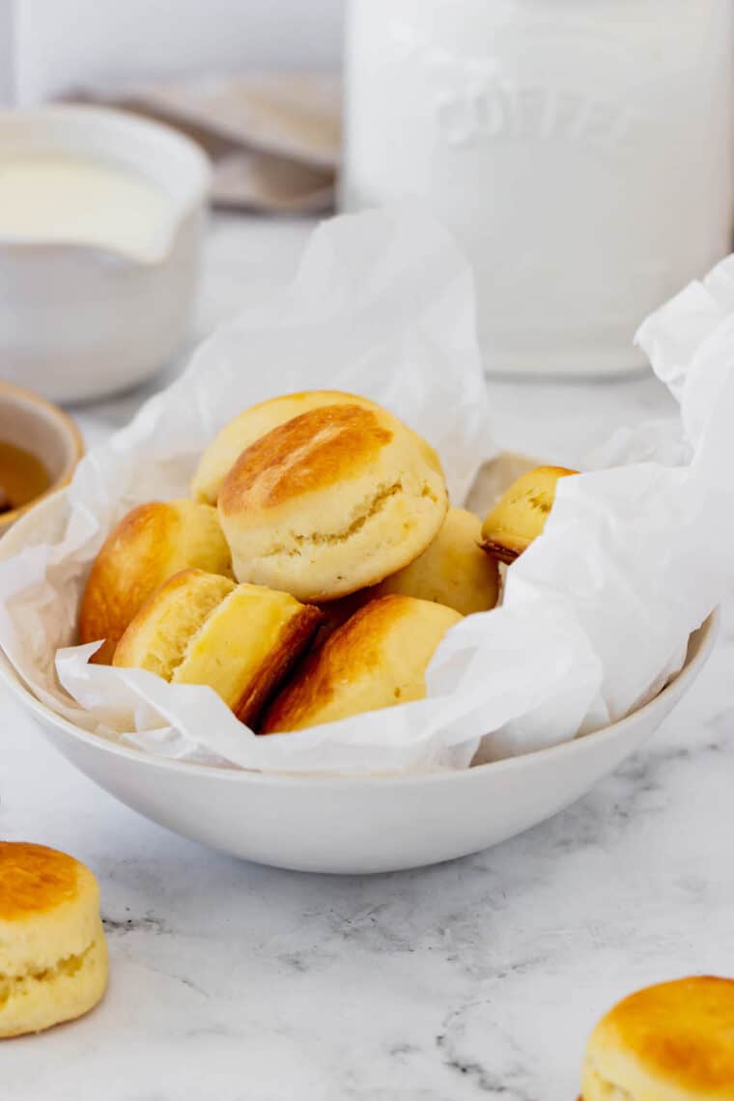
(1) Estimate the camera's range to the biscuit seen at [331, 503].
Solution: That's 24.5 inches.
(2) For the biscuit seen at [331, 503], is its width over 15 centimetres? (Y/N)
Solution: N
